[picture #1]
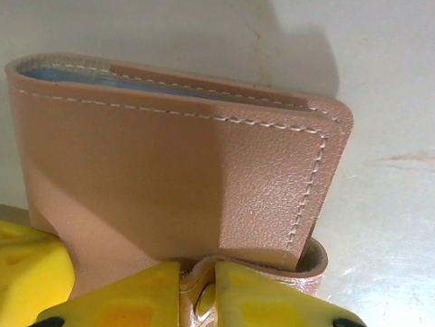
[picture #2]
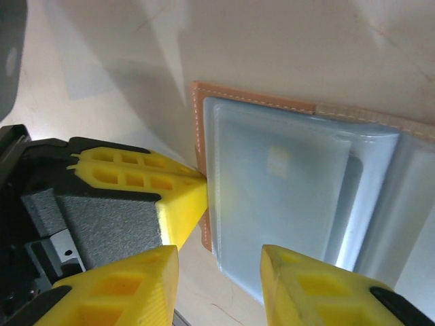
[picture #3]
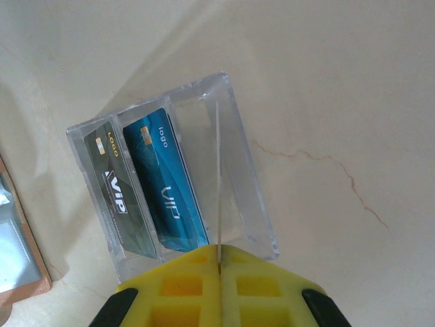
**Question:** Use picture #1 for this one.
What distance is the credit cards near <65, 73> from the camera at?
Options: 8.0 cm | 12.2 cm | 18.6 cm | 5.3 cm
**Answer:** 8.0 cm

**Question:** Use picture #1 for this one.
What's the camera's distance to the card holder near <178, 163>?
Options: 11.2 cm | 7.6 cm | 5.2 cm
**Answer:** 7.6 cm

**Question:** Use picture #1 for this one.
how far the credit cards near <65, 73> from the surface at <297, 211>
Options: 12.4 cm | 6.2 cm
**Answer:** 6.2 cm

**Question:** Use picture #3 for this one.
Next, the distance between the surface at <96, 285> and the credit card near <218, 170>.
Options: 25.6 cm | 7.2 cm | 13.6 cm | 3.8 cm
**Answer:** 13.6 cm

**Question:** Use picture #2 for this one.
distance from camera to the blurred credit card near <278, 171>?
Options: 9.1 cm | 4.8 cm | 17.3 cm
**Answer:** 9.1 cm

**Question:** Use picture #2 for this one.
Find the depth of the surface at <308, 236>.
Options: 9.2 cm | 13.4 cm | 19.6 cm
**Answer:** 9.2 cm

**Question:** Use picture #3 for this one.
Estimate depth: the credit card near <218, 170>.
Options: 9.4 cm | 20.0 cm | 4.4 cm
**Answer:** 20.0 cm

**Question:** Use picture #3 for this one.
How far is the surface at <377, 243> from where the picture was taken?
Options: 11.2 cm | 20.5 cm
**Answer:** 20.5 cm

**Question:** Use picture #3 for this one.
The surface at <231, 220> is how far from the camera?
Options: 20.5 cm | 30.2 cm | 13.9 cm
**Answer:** 20.5 cm

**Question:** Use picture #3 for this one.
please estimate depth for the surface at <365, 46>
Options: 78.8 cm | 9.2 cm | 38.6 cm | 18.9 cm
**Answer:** 18.9 cm

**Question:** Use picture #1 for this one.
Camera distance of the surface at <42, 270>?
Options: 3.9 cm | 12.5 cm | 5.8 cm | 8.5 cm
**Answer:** 8.5 cm

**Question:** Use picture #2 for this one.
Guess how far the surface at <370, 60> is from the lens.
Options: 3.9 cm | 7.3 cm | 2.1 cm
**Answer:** 7.3 cm

